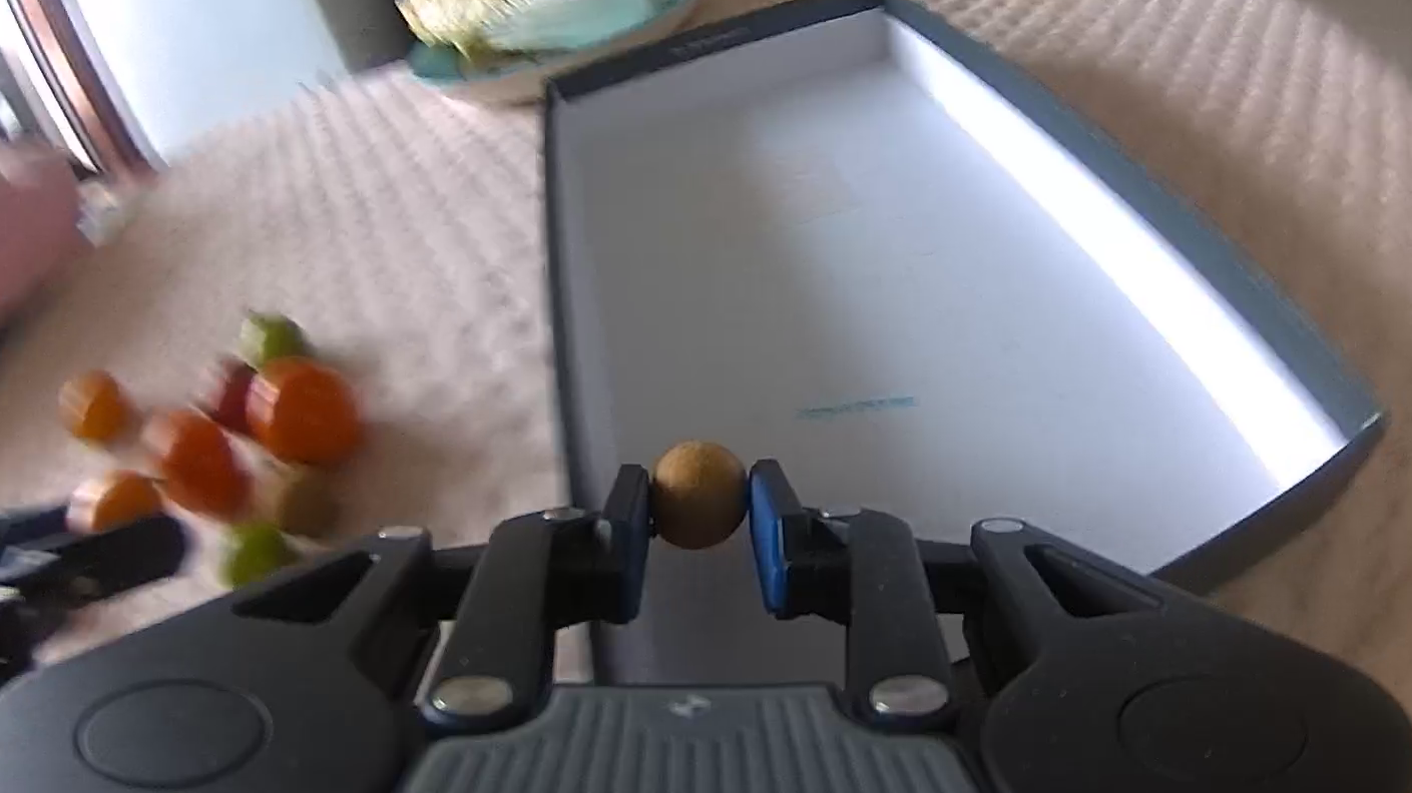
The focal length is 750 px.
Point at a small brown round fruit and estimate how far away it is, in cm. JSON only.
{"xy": [699, 509], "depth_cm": 13.1}
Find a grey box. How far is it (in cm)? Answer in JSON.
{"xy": [893, 246], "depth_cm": 24.7}
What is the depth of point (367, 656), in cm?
6.3
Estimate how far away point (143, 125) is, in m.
1.768
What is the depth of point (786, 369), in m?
0.219
